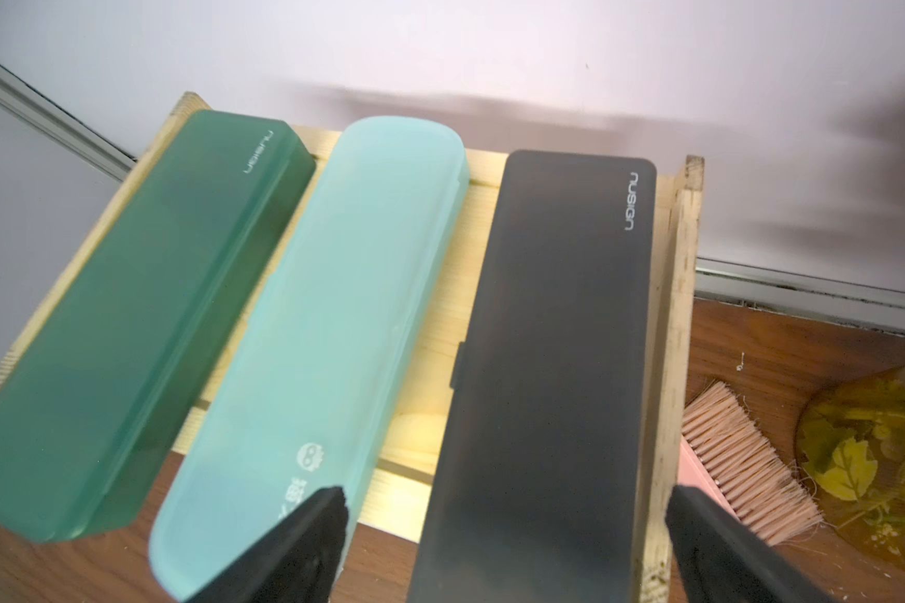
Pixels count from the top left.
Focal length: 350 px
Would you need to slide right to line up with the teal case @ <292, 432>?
No
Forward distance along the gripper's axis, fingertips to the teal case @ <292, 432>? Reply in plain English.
In the gripper's forward direction, the gap from the tips to the teal case @ <292, 432> measures 4.2 centimeters.
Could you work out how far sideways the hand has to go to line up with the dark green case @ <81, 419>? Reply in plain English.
The arm's lateral step to align the jaws with the dark green case @ <81, 419> is 17.3 centimeters to the left.
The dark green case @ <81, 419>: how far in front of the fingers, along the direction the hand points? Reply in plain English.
In the gripper's forward direction, the gap from the tips to the dark green case @ <81, 419> measures 4.8 centimeters.
